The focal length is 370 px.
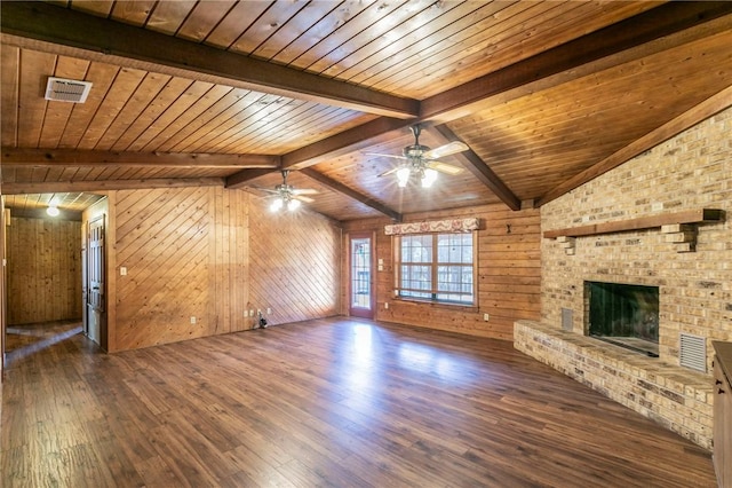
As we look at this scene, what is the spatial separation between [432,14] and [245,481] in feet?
10.5

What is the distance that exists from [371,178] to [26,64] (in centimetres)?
461

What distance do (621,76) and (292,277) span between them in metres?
6.87

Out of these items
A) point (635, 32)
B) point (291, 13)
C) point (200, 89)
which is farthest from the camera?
point (200, 89)

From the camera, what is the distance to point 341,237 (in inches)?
372

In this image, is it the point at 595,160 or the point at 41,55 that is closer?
the point at 41,55

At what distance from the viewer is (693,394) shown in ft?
9.94

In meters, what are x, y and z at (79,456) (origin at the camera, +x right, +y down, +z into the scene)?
(-2.23, 1.65, 2.85)

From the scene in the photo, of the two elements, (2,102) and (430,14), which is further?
(2,102)

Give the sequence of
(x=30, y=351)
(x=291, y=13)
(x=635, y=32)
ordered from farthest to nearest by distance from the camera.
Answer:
(x=30, y=351) → (x=635, y=32) → (x=291, y=13)

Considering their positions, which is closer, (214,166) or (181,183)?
(214,166)

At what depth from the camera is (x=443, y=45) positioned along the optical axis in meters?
2.44

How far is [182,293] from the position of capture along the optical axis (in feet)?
21.6

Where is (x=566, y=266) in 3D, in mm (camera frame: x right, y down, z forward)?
(2947, 327, 5367)

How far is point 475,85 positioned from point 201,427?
3.83 m

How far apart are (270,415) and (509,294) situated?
15.0 ft

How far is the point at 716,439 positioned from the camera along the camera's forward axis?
2.47 m

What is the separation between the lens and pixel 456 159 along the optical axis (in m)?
4.79

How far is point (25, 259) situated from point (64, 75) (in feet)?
27.5

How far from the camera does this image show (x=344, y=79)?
289 centimetres

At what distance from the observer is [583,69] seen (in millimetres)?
2559

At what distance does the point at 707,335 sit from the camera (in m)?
3.29

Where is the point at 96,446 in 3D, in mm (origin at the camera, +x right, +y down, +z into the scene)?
(-2206, 1653, 2994)
